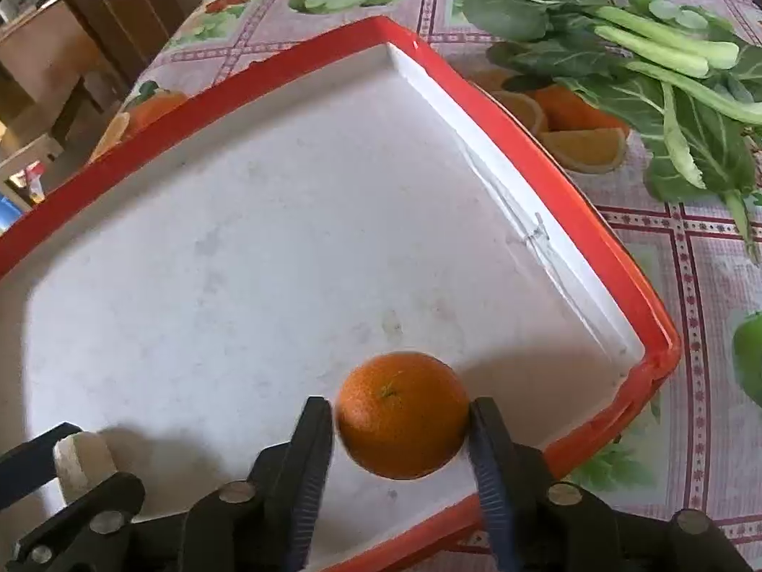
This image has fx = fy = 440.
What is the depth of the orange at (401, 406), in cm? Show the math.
Real span ≈ 3.4 cm
Endpoints: (401, 352), (401, 479)
Apparent span = 479 - 352 = 127 px
Depth = focal length * real span / apparent span = 440 * 3.4 / 127 = 11.8 cm
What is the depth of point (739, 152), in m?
0.158
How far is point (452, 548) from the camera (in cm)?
12.4
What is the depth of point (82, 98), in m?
0.924
